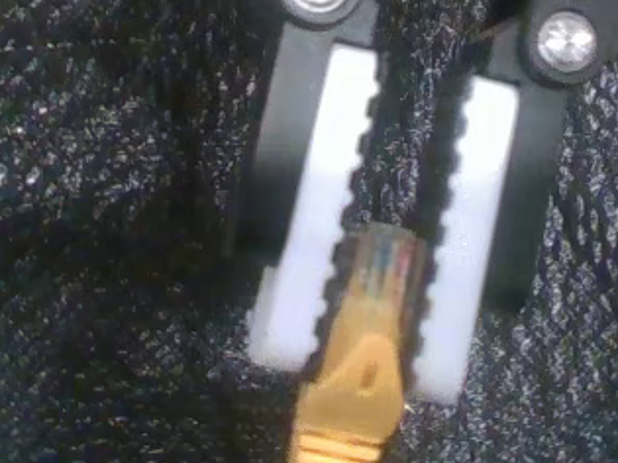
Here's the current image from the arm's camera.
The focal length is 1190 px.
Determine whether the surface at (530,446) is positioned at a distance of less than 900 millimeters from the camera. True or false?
True.
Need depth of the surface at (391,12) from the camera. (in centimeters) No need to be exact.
47 centimeters.
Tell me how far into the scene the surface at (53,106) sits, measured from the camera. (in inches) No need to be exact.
18 inches.
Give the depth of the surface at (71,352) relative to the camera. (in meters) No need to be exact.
0.44 meters.
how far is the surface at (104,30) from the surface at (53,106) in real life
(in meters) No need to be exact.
0.04 meters.
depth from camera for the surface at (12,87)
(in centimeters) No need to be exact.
45 centimeters.
